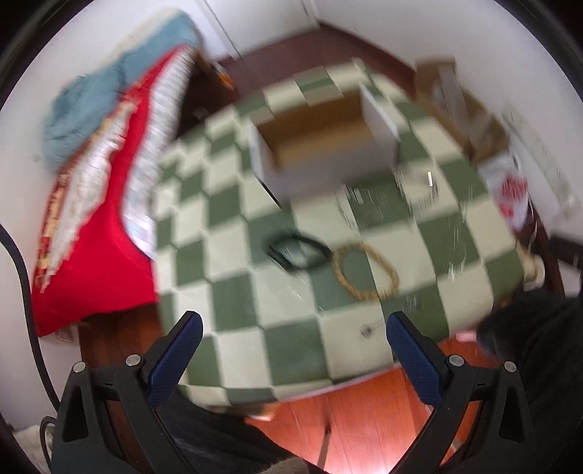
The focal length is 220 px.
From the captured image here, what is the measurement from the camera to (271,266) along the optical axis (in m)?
0.304

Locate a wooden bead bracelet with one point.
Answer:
[364, 272]

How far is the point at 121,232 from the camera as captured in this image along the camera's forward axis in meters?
0.407

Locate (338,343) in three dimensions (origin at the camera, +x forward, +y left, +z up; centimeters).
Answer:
(24.6, -5.5, -11.5)

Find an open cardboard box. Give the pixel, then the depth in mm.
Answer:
(321, 142), 341 mm

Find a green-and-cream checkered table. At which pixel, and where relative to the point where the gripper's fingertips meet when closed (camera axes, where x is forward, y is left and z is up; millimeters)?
(233, 292), offset (179, 84, -30)

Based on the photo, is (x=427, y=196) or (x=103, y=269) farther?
(x=103, y=269)

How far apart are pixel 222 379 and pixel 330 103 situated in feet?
1.456

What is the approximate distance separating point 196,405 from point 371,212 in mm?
401

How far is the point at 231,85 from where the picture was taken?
4.345 ft

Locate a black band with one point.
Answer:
(297, 250)

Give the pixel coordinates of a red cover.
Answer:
[91, 226]

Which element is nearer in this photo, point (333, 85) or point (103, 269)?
point (333, 85)

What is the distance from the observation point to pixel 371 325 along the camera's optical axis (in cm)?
24.1

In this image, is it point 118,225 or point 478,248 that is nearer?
point 478,248

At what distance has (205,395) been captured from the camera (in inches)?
10.76

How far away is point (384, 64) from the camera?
0.981m

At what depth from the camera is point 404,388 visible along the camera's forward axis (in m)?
0.534

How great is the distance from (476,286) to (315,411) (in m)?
0.647

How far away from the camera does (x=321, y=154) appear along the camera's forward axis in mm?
334

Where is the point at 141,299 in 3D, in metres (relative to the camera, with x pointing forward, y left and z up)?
(0.619, 0.511, -0.177)

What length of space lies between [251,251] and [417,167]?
0.905ft
